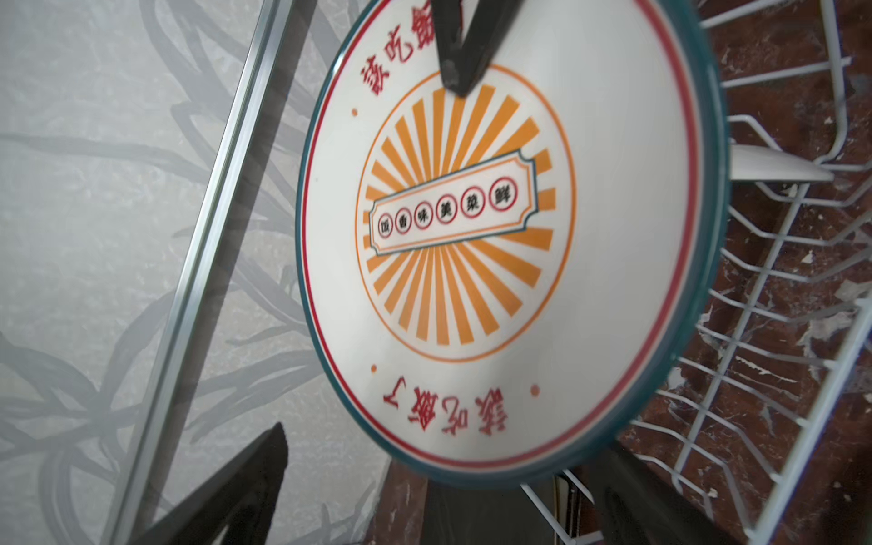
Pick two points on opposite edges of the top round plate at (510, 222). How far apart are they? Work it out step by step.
Real size ≈ 14.9 cm
Edge pixels: (512, 25), (512, 483)
Size in pixels = 483 − 25 = 458 px
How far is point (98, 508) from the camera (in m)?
0.44
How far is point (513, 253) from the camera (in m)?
0.12
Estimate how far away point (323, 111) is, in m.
0.18
